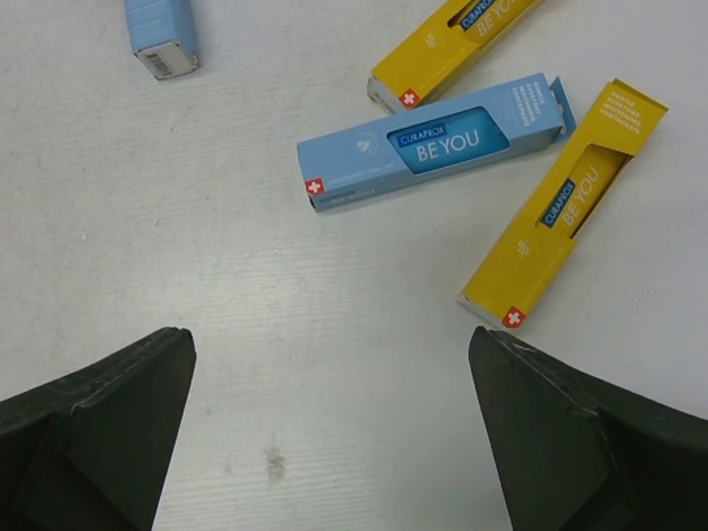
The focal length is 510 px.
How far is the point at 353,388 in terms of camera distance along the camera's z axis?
32.0 centimetres

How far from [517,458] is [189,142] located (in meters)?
0.312

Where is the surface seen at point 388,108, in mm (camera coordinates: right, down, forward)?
(22, -103, 337)

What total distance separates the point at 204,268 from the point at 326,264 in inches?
3.21

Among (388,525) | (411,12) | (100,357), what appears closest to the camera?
(388,525)

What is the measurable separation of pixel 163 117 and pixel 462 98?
0.208 metres

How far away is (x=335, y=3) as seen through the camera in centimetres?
36.8

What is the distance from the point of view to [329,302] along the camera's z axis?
33.0cm

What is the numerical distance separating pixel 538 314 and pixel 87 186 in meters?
0.317

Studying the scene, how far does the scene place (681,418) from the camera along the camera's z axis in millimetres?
84

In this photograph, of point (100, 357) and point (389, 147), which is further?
point (100, 357)

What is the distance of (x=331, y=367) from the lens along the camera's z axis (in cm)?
32.3

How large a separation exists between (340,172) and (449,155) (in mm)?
69

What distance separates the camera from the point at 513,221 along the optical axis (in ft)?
0.975

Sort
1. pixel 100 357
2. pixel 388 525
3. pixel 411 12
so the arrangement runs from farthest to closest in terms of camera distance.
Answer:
pixel 411 12 → pixel 100 357 → pixel 388 525

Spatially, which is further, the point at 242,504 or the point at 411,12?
the point at 411,12

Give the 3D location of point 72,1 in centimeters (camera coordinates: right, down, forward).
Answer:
(-21.7, -20.4, 38.2)

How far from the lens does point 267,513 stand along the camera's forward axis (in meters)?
0.310

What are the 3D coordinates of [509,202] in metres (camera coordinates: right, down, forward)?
(0.100, -0.041, 0.334)

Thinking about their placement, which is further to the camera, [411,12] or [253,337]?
[411,12]

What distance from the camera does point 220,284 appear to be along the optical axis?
0.336 meters

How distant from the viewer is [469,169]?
33.9 centimetres

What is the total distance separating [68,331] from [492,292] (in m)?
0.277
